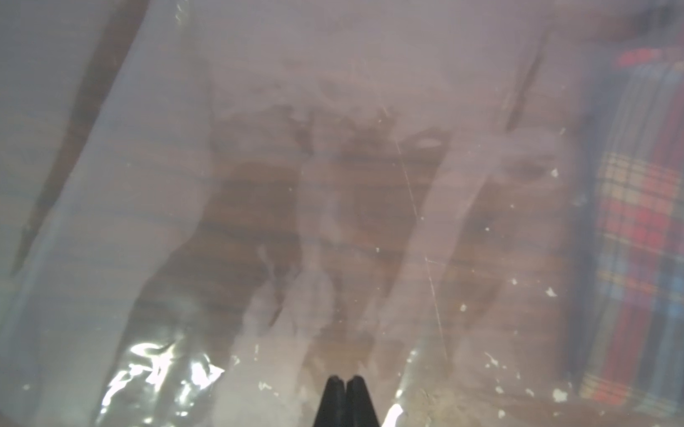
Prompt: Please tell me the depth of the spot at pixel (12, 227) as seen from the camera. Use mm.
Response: 124 millimeters

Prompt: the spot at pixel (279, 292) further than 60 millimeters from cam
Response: Yep

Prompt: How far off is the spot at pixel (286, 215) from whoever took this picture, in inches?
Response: 5.6 inches

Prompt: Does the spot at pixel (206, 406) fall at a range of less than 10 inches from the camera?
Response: Yep

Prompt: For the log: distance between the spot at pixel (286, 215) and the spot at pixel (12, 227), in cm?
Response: 12.0 centimeters

